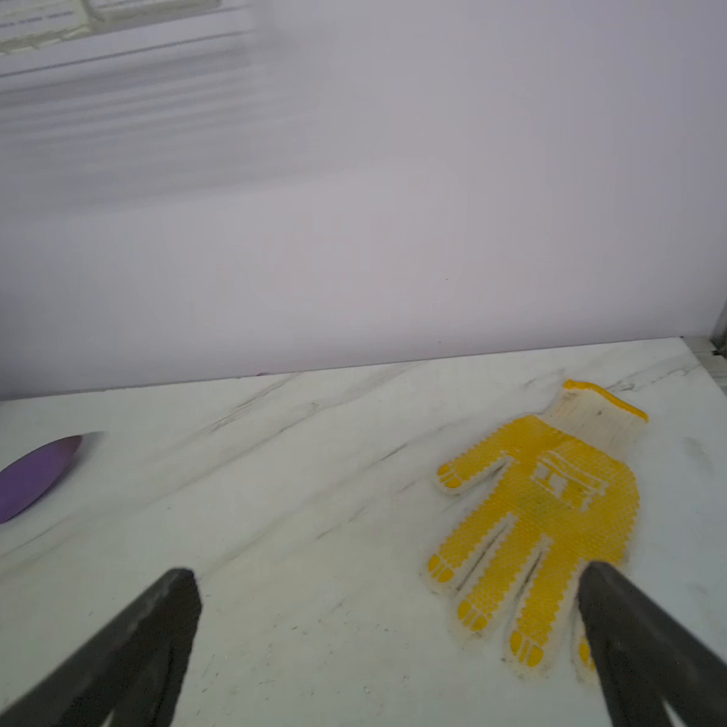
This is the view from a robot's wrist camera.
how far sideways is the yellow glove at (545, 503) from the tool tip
right by 12.6 centimeters
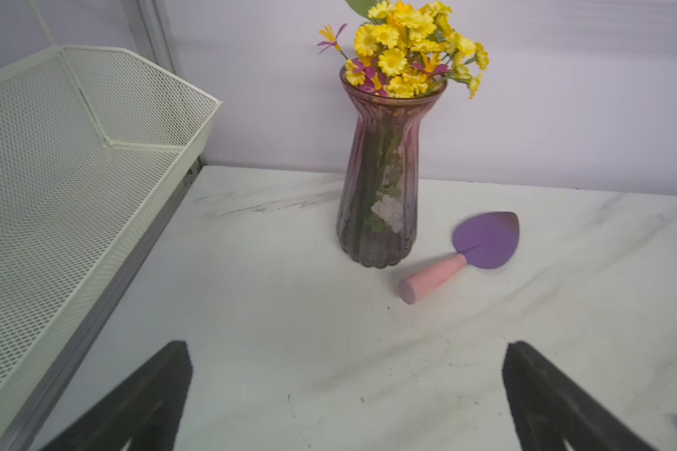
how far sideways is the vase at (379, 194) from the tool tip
right by 2.9 centimeters
